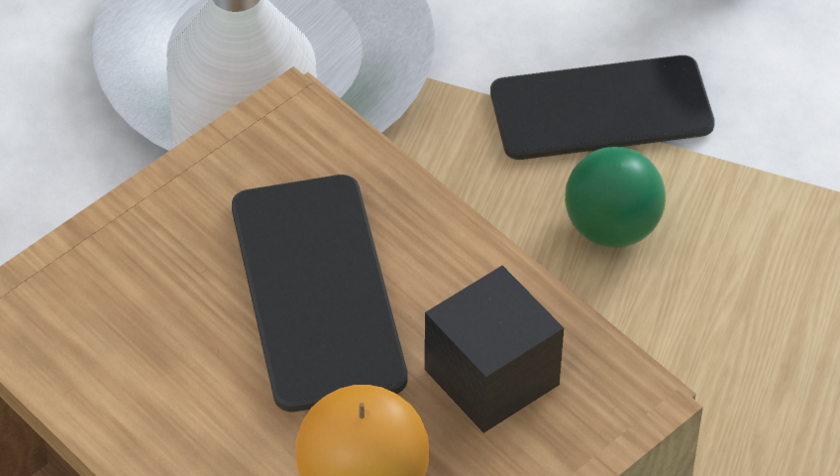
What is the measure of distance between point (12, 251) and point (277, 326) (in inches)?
18.11

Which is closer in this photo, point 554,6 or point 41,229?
point 41,229

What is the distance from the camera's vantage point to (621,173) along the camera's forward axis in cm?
182.1

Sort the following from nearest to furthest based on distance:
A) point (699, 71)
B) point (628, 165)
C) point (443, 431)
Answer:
point (443, 431) → point (628, 165) → point (699, 71)

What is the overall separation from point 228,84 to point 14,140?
34.7 cm

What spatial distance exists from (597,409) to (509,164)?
1.647 ft

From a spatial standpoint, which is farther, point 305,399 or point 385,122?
point 385,122

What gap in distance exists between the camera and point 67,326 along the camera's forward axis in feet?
4.78

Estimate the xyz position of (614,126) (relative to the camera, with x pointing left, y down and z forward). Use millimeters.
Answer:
(-133, -76, 1921)

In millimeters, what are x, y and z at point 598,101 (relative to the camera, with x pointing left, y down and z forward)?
(-123, -94, 1934)

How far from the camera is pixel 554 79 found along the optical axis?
194.6cm

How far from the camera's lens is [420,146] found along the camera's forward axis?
1.92m

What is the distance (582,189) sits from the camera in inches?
71.91

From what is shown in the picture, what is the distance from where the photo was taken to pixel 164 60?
195.9 centimetres

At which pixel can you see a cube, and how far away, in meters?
(492, 348), 1.390 meters

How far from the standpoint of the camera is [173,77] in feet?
5.38

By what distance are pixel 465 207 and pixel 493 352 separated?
5.53 inches

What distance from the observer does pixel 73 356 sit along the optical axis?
4.744ft
